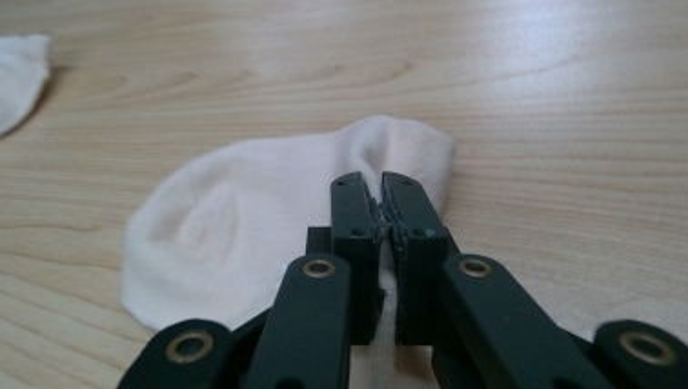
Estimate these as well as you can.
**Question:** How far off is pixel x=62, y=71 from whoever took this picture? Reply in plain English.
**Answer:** Approximately 25.5 centimeters.

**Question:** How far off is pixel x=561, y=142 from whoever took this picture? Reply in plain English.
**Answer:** Approximately 13.4 centimeters.

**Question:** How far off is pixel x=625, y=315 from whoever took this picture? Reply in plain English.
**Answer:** Approximately 10.2 centimeters.

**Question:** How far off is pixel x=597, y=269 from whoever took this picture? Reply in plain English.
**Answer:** Approximately 11.0 centimeters.

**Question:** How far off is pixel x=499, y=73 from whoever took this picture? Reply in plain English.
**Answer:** Approximately 15.9 centimeters.

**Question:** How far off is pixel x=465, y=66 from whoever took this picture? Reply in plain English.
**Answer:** Approximately 16.6 centimeters.

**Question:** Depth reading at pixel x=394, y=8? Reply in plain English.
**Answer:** It's 20.3 centimeters away.

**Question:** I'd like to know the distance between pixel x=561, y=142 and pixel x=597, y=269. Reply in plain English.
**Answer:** Straight line: 4.6 centimeters.

